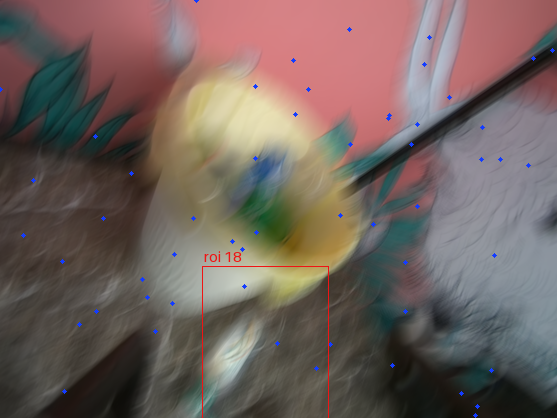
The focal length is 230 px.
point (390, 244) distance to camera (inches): 32.1
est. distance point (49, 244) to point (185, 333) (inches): 9.8
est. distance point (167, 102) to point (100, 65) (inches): 9.8
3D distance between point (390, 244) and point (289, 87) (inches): 23.3
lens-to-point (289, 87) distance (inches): 19.2
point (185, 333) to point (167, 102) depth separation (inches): 7.8
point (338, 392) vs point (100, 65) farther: point (338, 392)
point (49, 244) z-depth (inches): 13.4
